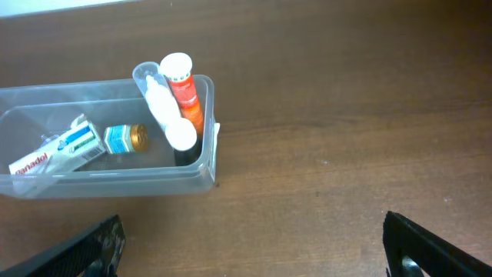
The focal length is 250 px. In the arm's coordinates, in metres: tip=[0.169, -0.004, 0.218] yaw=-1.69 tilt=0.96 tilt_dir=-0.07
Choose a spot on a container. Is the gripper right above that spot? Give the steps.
Container: at (40, 108)
Spot straight below the gripper: (258, 266)
Gap right in the picture ≈ -0.303 m
Gap up in the picture ≈ 0.193 m
Picture right, in the arm's axes = (cos(yaw), sin(yaw)) = (cos(-1.69), sin(-1.69)) = (-0.119, -0.993)
Picture up, in the arm's axes = (-sin(yaw), cos(yaw)) = (0.993, -0.119)
Move = gap right × picture right + gap up × picture up = -0.303 × (-0.119, -0.993) + 0.193 × (0.993, -0.119) = (0.228, 0.278) m
New position = tip + move = (0.169, -0.004) + (0.228, 0.278) = (0.397, 0.274) m
Distance to move = √(0.228² + 0.278²) = 0.360 m
Lined up (within 0.02 m)? 0.360 ≥ 0.02, so no
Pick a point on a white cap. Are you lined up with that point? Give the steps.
White cap: at (180, 131)
Spot straight below the gripper: (258, 266)
Gap right in the picture ≈ -0.076 m
Gap up in the picture ≈ 0.118 m
Picture right, in the arm's axes = (cos(yaw), sin(yaw)) = (cos(-1.69), sin(-1.69)) = (-0.119, -0.993)
Picture up, in the arm's axes = (-sin(yaw), cos(yaw)) = (0.993, -0.119)
Move = gap right × picture right + gap up × picture up = -0.076 × (-0.119, -0.993) + 0.118 × (0.993, -0.119) = (0.126, 0.061) m
New position = tip + move = (0.169, -0.004) + (0.126, 0.061) = (0.295, 0.057) m
Distance to move = √(0.126² + 0.061²) = 0.140 m
Lined up (within 0.02 m)? 0.140 ≥ 0.02, so no
